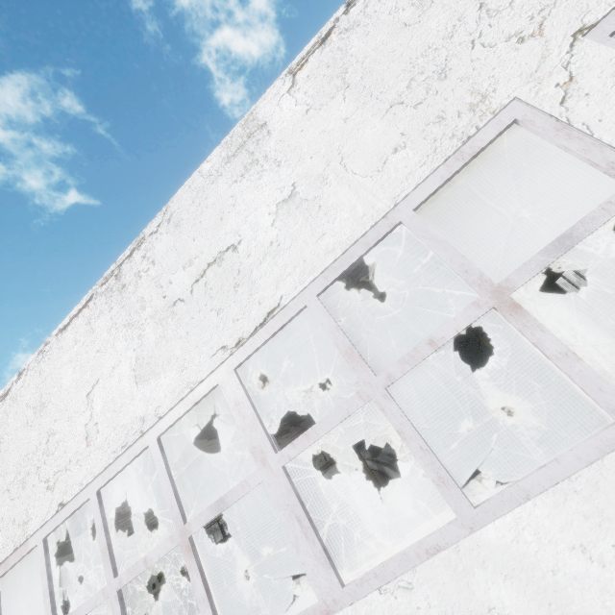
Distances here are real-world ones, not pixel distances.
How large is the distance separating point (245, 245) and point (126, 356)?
7.93ft

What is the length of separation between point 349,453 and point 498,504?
28.6ft

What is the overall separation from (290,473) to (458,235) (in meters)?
8.97

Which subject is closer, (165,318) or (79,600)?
(165,318)

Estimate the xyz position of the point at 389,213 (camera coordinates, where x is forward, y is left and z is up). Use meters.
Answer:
(3.13, -0.84, 0.95)

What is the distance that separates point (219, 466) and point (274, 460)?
14.9 metres

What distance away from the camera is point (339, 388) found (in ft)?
56.3

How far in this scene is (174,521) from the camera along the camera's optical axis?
347 centimetres

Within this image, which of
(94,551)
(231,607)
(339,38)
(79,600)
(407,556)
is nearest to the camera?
(407,556)

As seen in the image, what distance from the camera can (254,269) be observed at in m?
3.72

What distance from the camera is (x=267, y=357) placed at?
8.77 m

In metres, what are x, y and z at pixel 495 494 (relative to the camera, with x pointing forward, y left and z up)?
(2.30, -1.41, -1.40)

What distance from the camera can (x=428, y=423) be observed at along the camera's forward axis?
61.4 feet

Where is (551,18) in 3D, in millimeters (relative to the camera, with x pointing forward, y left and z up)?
(2811, -2226, 2639)

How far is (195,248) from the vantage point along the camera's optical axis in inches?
169

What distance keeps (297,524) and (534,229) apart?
1596 centimetres

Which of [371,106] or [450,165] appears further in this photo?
[371,106]

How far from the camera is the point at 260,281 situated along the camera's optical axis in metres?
3.64

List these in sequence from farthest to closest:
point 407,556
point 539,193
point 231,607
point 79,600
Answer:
1. point 79,600
2. point 539,193
3. point 231,607
4. point 407,556

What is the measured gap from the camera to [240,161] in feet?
14.0

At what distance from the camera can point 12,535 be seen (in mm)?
4695

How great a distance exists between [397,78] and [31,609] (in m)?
21.5

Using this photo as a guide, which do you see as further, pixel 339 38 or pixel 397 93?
pixel 339 38
